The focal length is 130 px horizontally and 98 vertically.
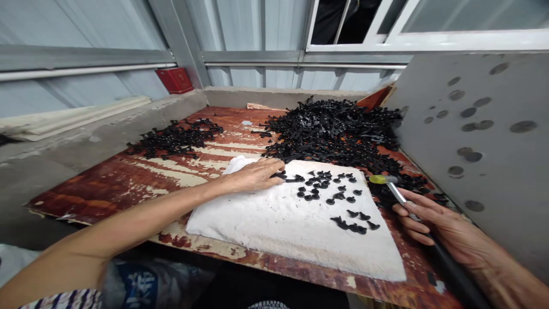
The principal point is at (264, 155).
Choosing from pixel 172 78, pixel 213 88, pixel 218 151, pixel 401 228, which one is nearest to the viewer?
pixel 401 228

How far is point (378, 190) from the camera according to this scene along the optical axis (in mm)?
312

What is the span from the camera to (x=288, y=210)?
263 mm

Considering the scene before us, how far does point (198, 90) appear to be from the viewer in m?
0.758

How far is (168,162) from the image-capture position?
1.337 feet

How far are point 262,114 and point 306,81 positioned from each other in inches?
14.07

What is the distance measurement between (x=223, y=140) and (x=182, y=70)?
584mm

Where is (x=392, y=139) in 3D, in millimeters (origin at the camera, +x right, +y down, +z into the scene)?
(452, -76, 471)

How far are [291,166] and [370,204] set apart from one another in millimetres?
191

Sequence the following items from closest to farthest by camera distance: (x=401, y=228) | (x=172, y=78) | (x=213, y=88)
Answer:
(x=401, y=228) → (x=172, y=78) → (x=213, y=88)

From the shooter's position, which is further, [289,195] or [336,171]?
[336,171]

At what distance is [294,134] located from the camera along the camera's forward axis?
1.585 ft

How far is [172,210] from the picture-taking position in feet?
0.620

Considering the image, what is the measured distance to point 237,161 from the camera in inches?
15.12

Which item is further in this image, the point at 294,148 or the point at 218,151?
the point at 218,151

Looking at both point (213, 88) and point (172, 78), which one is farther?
point (213, 88)

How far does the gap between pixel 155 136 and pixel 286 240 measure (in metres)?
0.554

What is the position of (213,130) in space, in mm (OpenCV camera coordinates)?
(-212, -138, 551)

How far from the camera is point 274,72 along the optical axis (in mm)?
733

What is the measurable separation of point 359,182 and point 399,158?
9.58 inches

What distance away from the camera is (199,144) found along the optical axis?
47.4cm

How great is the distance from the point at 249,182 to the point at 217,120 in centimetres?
55.2

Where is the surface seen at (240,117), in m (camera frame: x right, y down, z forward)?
(-0.127, -0.257, 0.681)
